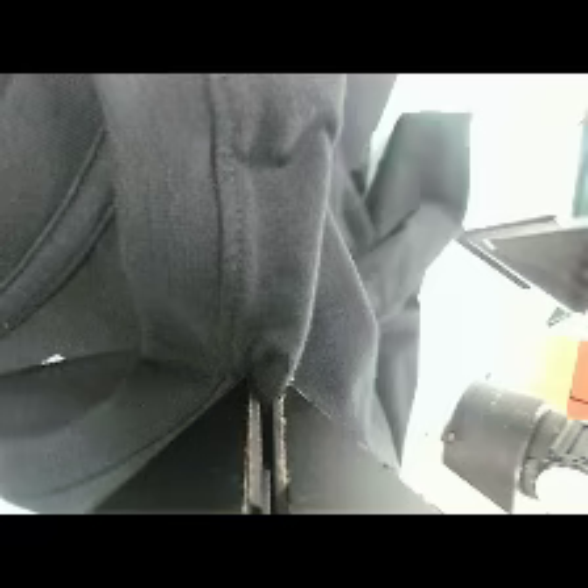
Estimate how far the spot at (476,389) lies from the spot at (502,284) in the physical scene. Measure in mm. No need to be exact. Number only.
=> 113
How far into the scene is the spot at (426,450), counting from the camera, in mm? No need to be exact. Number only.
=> 586
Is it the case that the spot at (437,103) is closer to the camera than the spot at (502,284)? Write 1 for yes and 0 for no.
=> 1
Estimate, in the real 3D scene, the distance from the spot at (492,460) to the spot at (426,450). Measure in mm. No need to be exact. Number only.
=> 59
